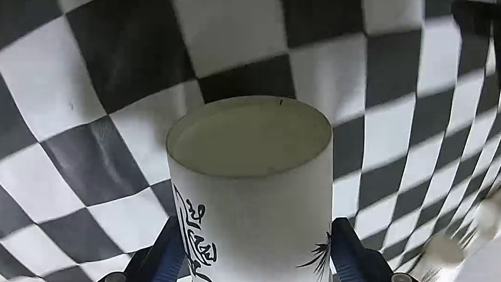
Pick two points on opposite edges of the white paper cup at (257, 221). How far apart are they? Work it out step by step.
Actual span ≈ 5.5 cm
Endpoints: (179, 221), (330, 221)
Apparent span = 330 - 179 = 151 px
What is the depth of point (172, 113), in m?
0.139
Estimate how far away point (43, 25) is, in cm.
9.2
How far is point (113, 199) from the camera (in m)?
0.157
